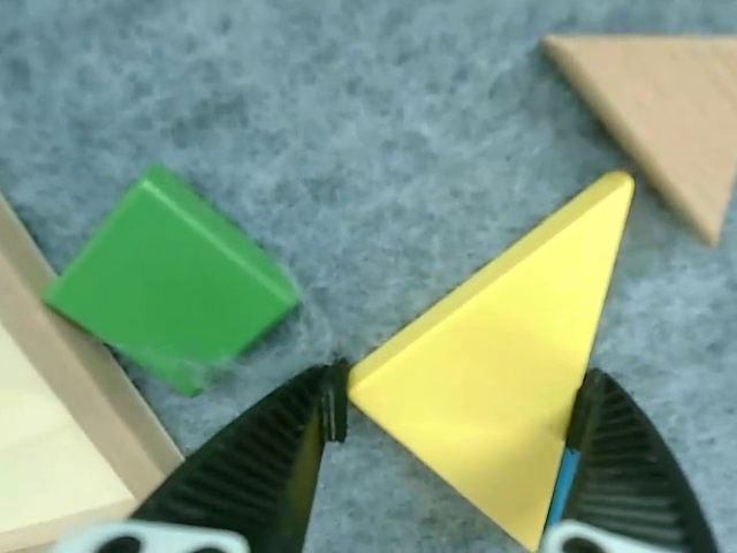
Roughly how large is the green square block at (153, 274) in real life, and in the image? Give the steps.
Physical size ≈ 3.4 cm
Opposite edges: (99, 228), (242, 351)
Size in pixels = √((242 - 99)² + (351 - 228)²) = 189 px
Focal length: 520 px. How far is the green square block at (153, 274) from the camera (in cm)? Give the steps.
Depth = focal length · physical size / size in pixels = 520 · 3.4 / 189 = 9.4 cm
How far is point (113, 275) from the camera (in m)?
0.096
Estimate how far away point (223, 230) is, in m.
0.094
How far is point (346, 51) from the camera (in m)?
0.086
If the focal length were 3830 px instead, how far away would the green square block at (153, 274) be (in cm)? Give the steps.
Depth = focal length · physical size / size in pixels = 3830 · 3.4 / 189 = 68.9 cm
